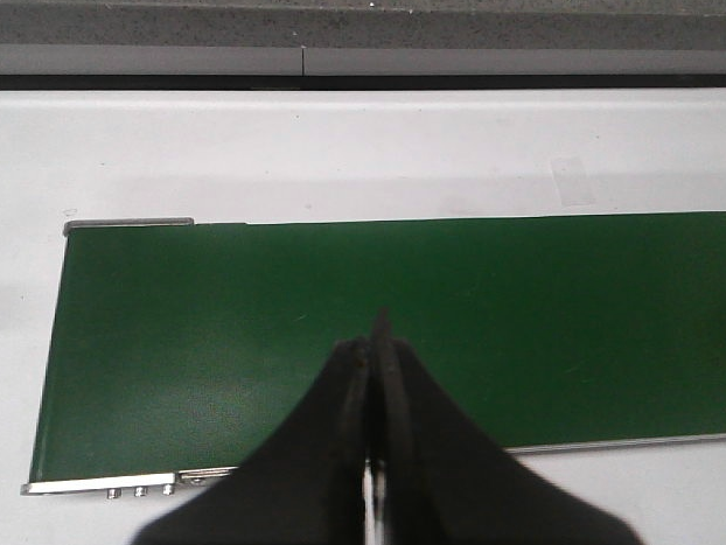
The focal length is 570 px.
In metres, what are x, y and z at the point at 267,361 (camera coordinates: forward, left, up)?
(0.343, 0.056, -0.052)

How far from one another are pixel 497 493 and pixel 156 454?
0.292m

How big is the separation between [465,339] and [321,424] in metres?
0.282

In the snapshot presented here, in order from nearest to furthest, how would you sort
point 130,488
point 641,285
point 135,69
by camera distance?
point 130,488
point 641,285
point 135,69

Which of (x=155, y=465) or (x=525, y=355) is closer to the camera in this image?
(x=155, y=465)

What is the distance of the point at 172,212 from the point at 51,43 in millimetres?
152

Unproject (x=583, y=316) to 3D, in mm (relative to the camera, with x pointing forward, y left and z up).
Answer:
(369, -141, -28)

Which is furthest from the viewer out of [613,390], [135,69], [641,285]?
[135,69]

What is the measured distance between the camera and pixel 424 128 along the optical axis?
0.497 m

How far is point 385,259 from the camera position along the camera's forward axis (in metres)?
0.373

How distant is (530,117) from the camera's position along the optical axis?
51.2 centimetres

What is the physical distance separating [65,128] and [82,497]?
0.281 meters

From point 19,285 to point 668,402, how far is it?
0.438m

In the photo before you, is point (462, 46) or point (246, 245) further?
point (462, 46)

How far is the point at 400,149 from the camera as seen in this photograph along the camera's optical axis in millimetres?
486

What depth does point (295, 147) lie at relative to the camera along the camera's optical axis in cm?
47.7

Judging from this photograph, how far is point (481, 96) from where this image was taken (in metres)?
0.517

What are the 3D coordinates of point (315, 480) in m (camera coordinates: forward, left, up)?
(0.069, 0.006, -0.025)

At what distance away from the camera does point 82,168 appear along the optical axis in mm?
451

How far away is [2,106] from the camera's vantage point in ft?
1.528

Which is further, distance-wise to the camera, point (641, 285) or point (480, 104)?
point (480, 104)

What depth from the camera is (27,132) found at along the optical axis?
1.505 feet
